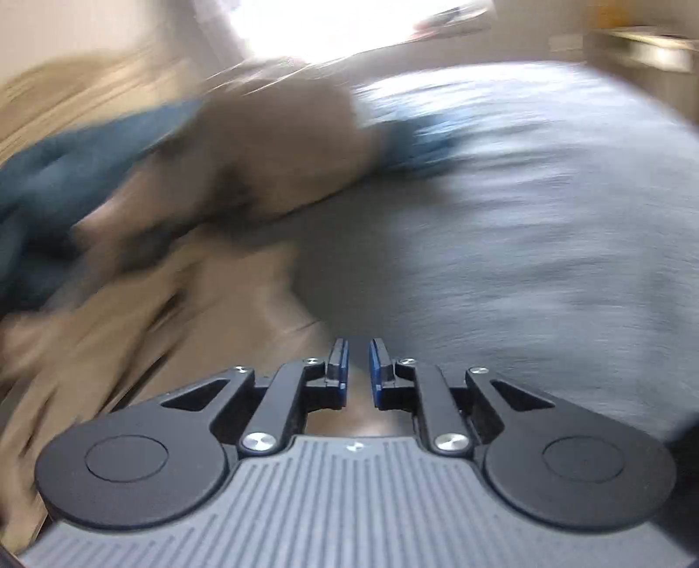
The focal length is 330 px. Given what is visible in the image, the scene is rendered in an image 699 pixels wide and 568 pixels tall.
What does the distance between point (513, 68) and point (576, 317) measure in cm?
92.3

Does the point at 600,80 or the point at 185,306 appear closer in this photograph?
the point at 185,306

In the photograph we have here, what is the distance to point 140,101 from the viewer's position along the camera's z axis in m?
1.33

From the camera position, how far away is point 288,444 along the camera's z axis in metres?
0.06

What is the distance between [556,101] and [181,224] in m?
0.70

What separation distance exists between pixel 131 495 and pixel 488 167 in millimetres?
407

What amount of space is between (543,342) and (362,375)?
0.12 meters

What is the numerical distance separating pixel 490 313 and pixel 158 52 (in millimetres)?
2219

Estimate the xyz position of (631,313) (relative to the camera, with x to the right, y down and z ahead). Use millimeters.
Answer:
(189, 27, 163)

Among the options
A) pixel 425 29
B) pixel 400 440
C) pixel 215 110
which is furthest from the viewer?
pixel 425 29

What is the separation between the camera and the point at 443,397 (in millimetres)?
75

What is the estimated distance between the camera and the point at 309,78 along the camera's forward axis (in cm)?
33.1

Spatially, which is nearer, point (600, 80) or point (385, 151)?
point (385, 151)

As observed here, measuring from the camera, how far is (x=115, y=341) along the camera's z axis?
296 mm

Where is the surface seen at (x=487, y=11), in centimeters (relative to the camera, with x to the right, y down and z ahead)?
(74.2, -147.4, 127.7)

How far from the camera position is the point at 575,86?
54.0 centimetres

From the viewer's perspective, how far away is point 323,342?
235 mm

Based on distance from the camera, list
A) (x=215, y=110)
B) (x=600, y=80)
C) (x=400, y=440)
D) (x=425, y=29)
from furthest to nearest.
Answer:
1. (x=425, y=29)
2. (x=600, y=80)
3. (x=215, y=110)
4. (x=400, y=440)

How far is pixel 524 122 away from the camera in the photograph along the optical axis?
1.409ft

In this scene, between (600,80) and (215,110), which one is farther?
(600,80)

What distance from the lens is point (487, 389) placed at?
0.251 ft

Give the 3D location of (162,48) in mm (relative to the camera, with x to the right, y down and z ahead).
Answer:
(-1194, -1393, 1393)

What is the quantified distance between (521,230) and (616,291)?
103 millimetres
